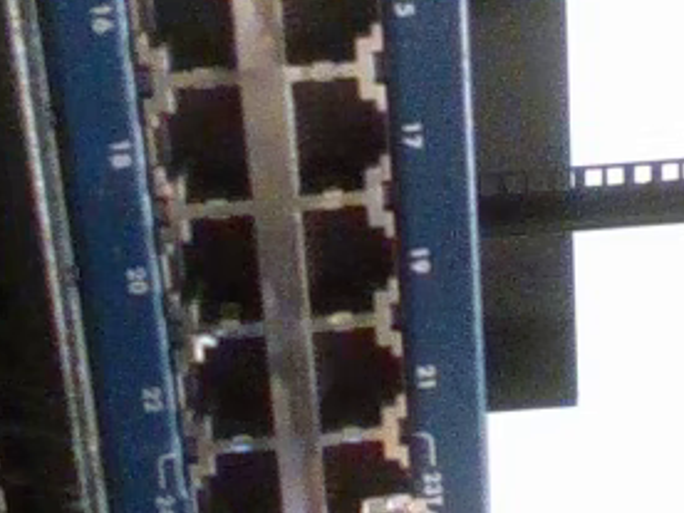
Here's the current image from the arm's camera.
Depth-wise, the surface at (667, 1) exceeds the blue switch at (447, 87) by 2.70m.
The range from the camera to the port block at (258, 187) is 0.17m.
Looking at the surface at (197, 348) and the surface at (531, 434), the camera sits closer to the surface at (197, 348).
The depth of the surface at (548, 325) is 2.87m.
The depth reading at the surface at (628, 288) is 2.87m.
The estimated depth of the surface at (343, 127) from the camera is 0.17m.
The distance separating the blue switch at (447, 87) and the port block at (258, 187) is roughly 0.02m.
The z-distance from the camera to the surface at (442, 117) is 0.17m.
